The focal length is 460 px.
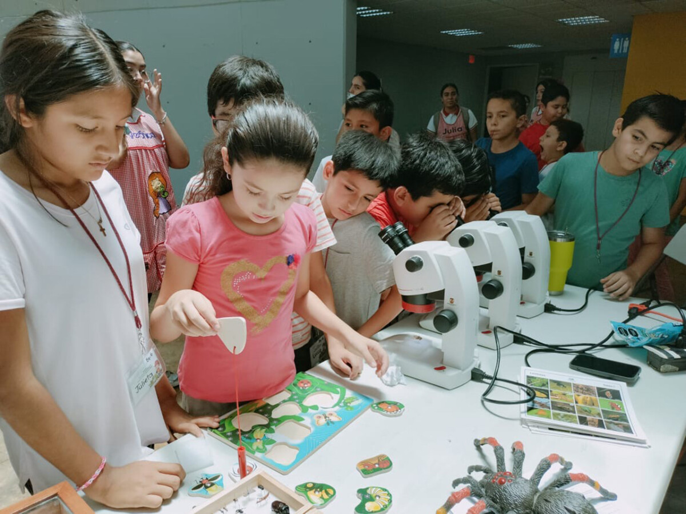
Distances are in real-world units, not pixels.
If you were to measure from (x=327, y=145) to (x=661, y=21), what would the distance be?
15.1ft

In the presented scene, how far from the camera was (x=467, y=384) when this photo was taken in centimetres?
131

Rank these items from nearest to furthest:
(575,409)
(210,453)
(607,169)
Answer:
(210,453), (575,409), (607,169)

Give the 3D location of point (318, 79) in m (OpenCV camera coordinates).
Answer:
(-0.24, -1.75, 4.57)

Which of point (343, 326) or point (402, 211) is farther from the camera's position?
point (402, 211)

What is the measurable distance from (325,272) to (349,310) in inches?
6.8

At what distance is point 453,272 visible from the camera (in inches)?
49.2

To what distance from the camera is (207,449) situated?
0.95 metres

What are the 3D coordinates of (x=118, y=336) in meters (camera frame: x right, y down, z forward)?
(-0.43, 0.15, 0.88)

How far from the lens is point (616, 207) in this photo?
210 centimetres

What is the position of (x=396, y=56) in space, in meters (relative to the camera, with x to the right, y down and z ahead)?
(1.05, -3.96, 9.13)

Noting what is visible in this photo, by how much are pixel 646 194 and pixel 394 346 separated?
1433 millimetres

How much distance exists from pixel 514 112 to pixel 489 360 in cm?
179

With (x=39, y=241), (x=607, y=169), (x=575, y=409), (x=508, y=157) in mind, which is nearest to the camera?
(x=39, y=241)

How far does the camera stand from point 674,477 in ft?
7.00

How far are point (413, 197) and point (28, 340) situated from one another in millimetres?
1209

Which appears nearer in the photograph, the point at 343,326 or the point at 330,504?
the point at 330,504

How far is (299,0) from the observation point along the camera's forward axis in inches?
176

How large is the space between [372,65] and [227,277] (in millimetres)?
8587

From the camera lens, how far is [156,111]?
228cm

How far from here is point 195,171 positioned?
5.35 metres

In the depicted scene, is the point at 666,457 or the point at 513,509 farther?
the point at 666,457

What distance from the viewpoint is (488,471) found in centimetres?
91
